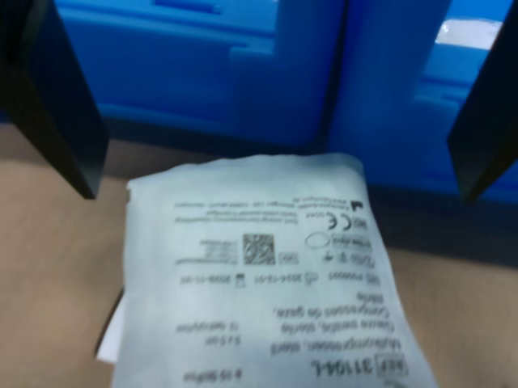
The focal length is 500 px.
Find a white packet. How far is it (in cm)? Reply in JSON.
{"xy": [260, 278], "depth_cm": 12.1}
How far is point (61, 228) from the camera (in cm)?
16.2
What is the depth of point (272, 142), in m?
0.176
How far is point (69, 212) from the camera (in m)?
0.167
